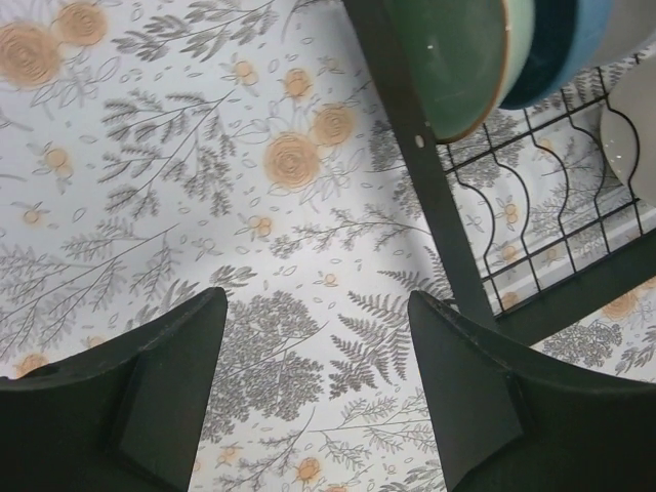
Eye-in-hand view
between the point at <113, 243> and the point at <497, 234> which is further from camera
point at <497, 234>
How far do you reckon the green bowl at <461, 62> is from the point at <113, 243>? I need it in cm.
25.3
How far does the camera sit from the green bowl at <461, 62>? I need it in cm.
23.0
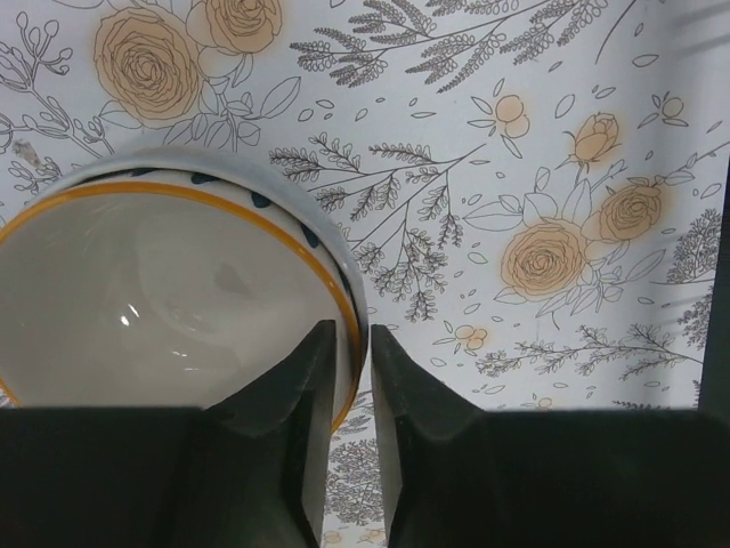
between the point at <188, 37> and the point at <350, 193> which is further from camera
point at <350, 193>
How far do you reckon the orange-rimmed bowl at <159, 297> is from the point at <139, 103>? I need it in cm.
7.5
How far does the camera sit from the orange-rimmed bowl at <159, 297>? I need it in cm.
17.9
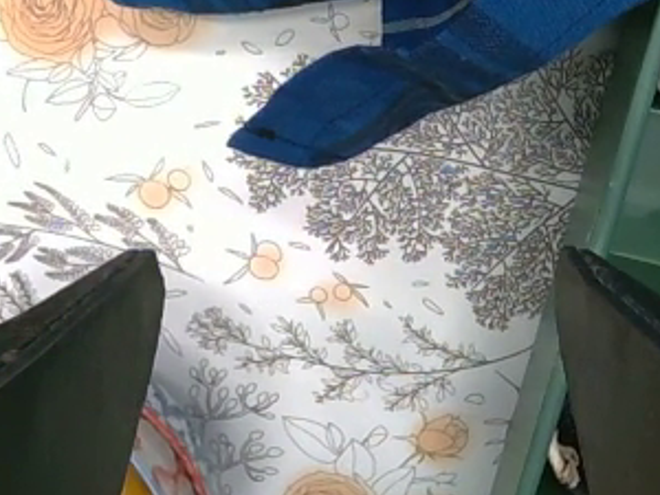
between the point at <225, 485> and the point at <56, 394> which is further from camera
point at <225, 485>
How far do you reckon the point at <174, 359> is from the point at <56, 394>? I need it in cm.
23.6
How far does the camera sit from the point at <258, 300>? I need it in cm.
32.3
